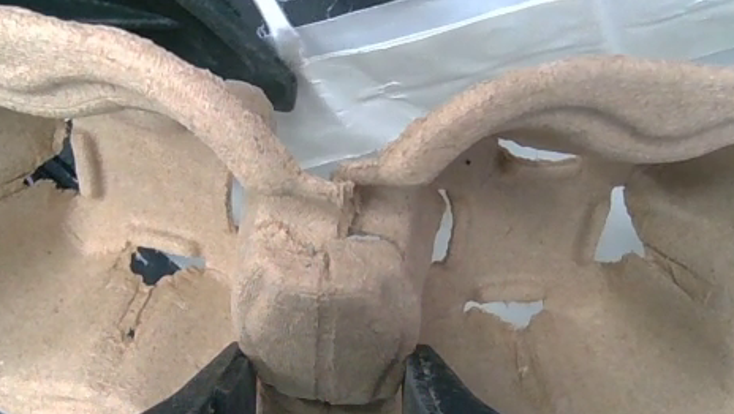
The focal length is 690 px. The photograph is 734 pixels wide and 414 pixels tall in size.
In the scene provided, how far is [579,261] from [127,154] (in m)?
0.107

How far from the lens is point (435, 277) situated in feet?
0.511

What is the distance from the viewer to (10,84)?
0.121 m

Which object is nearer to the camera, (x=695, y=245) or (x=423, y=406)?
(x=423, y=406)

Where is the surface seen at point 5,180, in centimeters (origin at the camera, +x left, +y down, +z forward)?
(8.2, -0.6, 15.6)

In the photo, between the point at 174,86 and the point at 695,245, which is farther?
the point at 695,245

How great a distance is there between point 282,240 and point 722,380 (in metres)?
0.095

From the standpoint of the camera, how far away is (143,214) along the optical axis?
16.6 centimetres

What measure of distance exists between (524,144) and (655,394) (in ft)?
0.215

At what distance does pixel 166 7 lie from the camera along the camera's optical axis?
0.171 meters

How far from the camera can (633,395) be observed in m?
0.148

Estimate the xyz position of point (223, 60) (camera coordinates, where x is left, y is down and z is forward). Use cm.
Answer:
(3.7, -3.8, 18.4)

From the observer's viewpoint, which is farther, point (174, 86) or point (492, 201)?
point (492, 201)

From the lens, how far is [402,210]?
0.405 ft

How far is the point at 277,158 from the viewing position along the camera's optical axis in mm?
116

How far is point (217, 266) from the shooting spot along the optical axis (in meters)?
0.166

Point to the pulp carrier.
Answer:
(641, 253)

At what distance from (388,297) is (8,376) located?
3.73 inches
